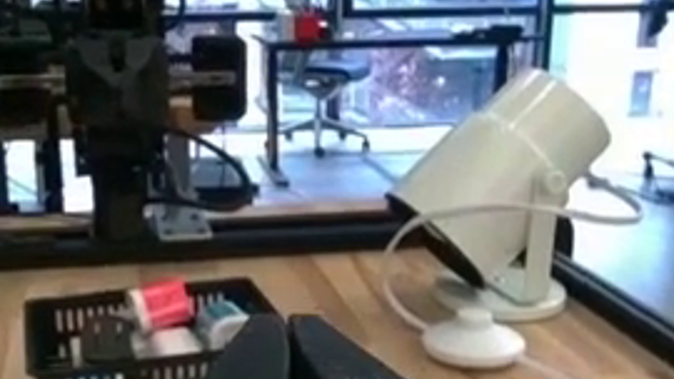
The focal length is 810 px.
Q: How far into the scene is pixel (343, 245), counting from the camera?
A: 0.8m
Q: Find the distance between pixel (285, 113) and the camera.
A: 4.4m
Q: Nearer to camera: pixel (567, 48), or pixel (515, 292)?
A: Pixel (515, 292)
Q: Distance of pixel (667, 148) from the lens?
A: 4.2m
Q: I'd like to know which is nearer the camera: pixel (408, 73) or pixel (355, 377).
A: Pixel (355, 377)
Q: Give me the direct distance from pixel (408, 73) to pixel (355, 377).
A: 4.5m
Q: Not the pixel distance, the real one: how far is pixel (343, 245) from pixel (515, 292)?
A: 0.2m
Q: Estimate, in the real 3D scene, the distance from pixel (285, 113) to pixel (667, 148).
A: 1.9m
